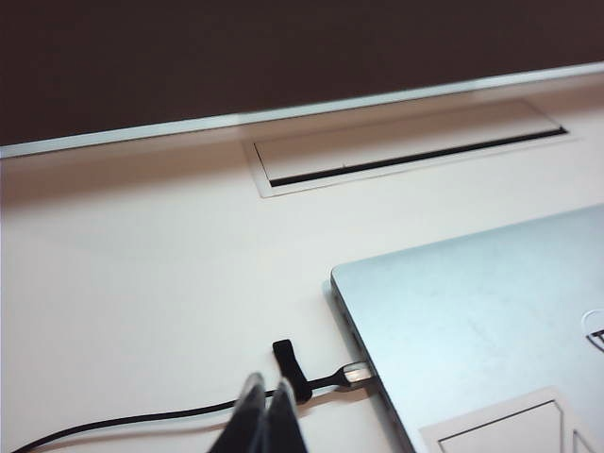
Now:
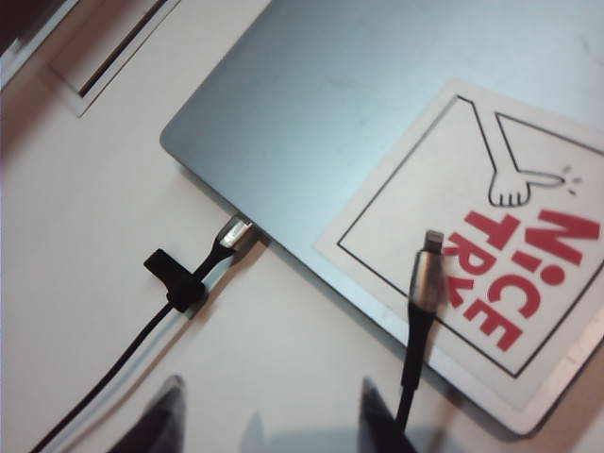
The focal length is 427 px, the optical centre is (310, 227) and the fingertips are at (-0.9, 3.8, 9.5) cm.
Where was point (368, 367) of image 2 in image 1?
out of view
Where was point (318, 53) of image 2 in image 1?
[470, 300]
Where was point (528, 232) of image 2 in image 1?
out of view
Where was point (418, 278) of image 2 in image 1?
out of view
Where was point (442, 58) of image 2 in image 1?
[553, 367]
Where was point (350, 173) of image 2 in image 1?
[464, 398]
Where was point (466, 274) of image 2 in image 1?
out of view
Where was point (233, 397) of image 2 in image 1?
out of view
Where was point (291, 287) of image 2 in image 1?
[375, 440]
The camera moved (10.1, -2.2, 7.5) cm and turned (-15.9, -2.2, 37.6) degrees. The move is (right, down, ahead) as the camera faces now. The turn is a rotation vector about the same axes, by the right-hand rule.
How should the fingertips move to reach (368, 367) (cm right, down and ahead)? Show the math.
Match in image 1: out of view, so can't triangulate
Depth ≈ 16.4 cm
Right of the camera = (x - centre x) · depth / focal length = (368 - 310) · 16.4 / 427 = 2.2 cm
Down from the camera = (y - centre y) · depth / focal length = (367 - 227) · 16.4 / 427 = 5.4 cm
From the fingertips = (right, down, depth) - fingertips = (2.2, 5.4, 16.4) - (-0.9, 3.8, 9.5) = (3.1, 1.6, 6.9) cm
Is that point where the fingertips would close? no
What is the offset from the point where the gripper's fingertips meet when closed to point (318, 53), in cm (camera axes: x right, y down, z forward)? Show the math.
Match in image 1: (470, 300)
Lens distortion: small
Corrected for the turn = (470, 300) rotated by (15.9, 2.2, -37.6) degrees = (466, 66)
Disparity in x = 466 - 318 = 148 px
Pixels from centre = 466 - 310 = 156 px
Depth = (focal length · move right - pixels from centre · move ahead) / disparity = (427 · 10.1 - 156 · 7.5) / 148 = (4312.7 - 1170) / 148 = 3142.7 / 148 = 21.2 cm
Right of the camera = (x - centre x) · depth / focal length = (318 - 310) · 21.2 / 427 = 0.4 cm
Down from the camera = (y - centre y) · depth / focal length = (53 - 227) · 21.2 / 427 = -8.6 cm
From the fingertips = (right, down, depth) - fingertips = (0.4, -8.6, 21.2) - (-0.9, 3.8, 9.5) = (1.3, -12.4, 11.7) cm
Is that point where the fingertips would close? no
